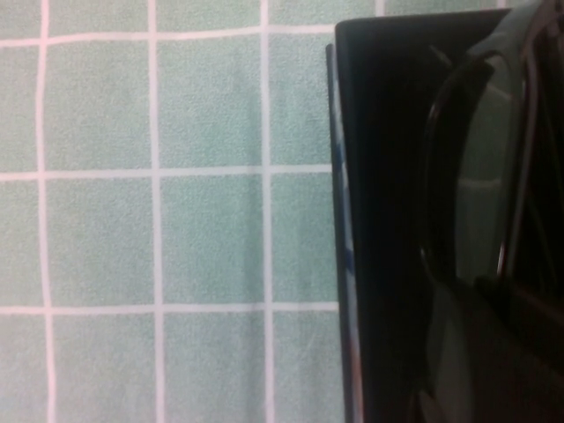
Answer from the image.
The estimated depth of pixel (85, 116) from the camera is 22.6 centimetres.
Pixel (174, 82) lies at roughly 22.5 centimetres from the camera.
Pixel (108, 20) lies at roughly 22.7 centimetres from the camera.
From the lens, pixel (189, 50) is about 22.5 centimetres away.
